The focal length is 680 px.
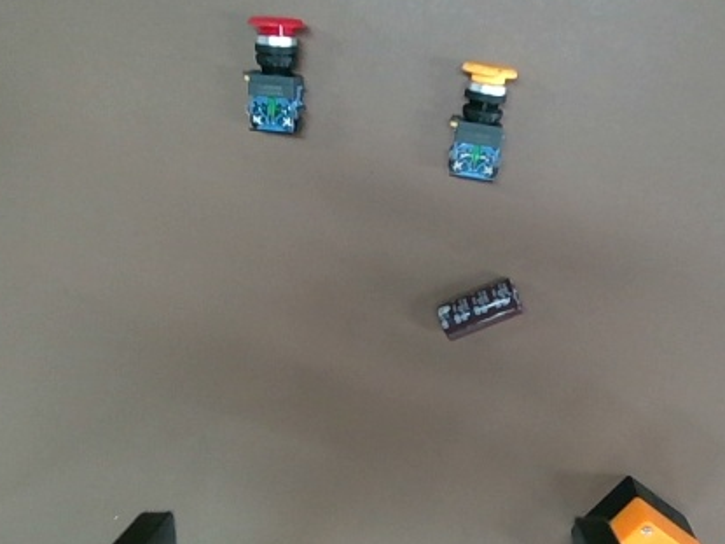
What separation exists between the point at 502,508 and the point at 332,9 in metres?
0.430

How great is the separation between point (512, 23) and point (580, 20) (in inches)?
1.86

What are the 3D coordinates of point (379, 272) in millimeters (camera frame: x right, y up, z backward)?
(15, 0, -537)

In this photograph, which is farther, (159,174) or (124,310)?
(124,310)

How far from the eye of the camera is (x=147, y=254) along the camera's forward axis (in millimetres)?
564

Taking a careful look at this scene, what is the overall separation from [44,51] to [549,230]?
0.401 metres

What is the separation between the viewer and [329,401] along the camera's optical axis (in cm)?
57.7

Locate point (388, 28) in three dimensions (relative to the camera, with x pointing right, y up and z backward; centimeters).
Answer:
(1.9, 17.2, -48.3)

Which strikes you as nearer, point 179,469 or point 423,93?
point 423,93

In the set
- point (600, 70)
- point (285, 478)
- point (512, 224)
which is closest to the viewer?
point (600, 70)

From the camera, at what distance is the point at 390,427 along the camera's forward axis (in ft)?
1.888

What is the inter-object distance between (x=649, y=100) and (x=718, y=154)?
0.216ft

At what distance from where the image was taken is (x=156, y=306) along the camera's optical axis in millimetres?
576

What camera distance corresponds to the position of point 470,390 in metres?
0.554

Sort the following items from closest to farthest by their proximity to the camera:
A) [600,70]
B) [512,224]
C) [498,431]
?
[600,70] < [512,224] < [498,431]

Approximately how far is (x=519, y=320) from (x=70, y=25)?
1.325ft

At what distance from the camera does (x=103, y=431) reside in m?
0.620

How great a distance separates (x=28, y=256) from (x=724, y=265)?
556 mm

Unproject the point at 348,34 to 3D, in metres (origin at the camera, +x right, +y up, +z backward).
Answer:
(-0.009, 0.169, -0.489)

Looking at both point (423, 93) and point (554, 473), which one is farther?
point (554, 473)

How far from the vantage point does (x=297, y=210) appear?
1.749 feet

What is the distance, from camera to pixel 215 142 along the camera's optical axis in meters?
0.528

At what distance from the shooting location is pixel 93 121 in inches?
21.18
